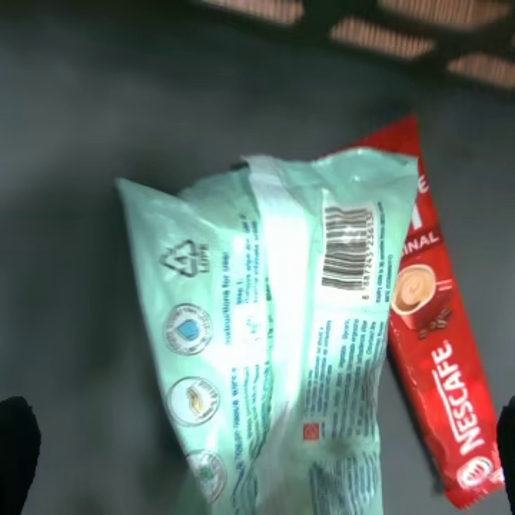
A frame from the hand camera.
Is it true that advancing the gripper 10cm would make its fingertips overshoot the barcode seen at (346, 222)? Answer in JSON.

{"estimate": true}

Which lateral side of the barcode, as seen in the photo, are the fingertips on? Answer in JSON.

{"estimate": "left"}

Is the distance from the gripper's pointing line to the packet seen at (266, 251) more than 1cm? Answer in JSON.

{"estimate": true}

